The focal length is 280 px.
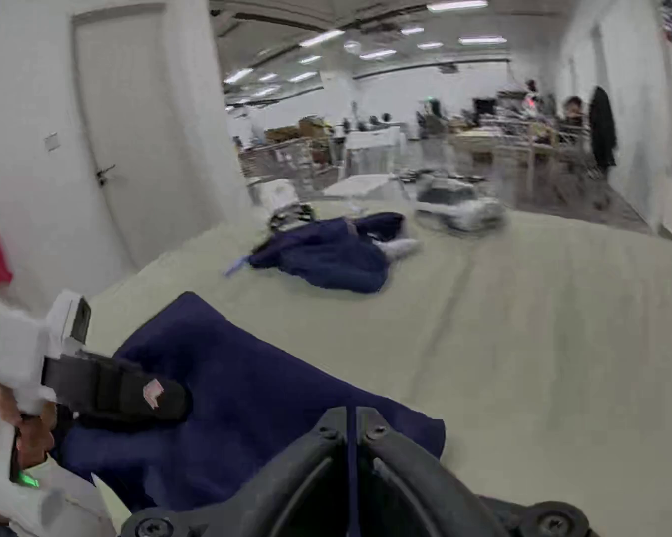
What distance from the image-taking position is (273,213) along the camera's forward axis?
0.873m

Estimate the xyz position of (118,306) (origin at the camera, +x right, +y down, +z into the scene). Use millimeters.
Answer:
(-711, 110, 748)

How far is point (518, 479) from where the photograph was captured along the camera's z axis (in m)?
0.193

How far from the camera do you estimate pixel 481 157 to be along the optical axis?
398.1cm

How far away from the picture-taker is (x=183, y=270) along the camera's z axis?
884mm

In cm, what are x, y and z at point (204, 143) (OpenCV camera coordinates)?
(-108.3, -103.9, 205.3)

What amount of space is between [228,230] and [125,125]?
137.6cm

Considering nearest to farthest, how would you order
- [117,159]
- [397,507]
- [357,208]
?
[397,507] → [357,208] → [117,159]

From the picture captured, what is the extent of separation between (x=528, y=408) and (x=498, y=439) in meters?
0.061

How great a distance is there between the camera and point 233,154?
2.287 metres

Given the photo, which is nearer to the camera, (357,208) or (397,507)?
(397,507)

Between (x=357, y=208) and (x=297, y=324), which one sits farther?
(x=357, y=208)

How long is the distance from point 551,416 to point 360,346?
292mm

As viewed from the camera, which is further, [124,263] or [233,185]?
[233,185]

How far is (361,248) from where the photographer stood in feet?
2.081

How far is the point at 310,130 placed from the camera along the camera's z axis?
485.5 centimetres

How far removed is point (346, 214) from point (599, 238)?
89.2 centimetres

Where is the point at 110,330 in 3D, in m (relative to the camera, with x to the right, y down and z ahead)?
(-0.634, 0.159, 0.621)

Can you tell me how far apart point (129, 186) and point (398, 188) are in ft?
6.121

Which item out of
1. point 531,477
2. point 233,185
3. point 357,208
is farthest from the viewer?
point 233,185

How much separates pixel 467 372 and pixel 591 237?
2.324 feet

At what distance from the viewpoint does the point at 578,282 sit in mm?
452

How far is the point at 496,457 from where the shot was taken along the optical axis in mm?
225
